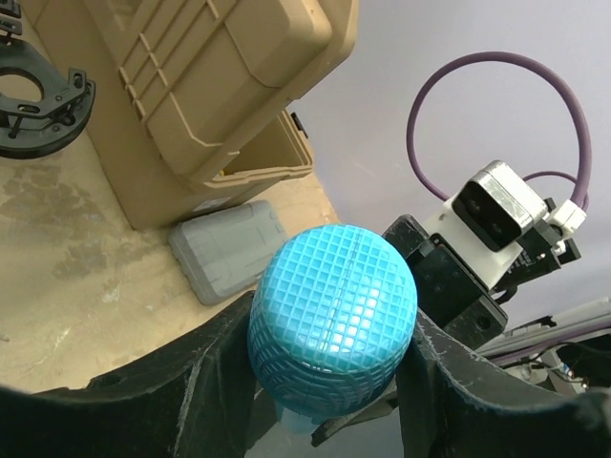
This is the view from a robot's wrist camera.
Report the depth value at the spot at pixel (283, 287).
Roughly 96 mm

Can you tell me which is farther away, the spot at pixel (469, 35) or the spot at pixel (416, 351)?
The spot at pixel (469, 35)

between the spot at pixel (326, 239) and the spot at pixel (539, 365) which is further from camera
The spot at pixel (539, 365)

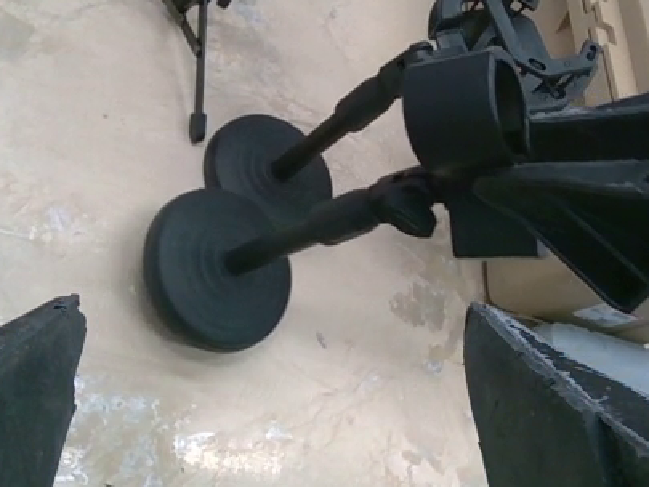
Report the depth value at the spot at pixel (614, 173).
Roughly 248 mm

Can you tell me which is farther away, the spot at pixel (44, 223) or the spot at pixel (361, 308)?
The spot at pixel (361, 308)

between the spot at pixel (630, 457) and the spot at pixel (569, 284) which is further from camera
The spot at pixel (569, 284)

